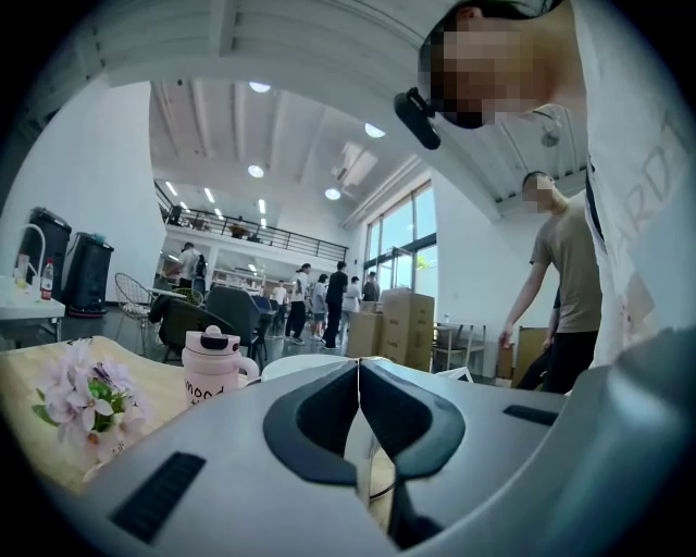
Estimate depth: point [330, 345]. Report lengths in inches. approx. 120.4 inches
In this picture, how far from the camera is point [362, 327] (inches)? approx. 95.7 inches
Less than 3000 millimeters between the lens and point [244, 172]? no
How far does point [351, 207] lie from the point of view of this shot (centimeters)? approx. 671.9 centimeters
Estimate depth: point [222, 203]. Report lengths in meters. approx. 5.170 meters
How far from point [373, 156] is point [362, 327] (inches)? approx. 181.1 inches
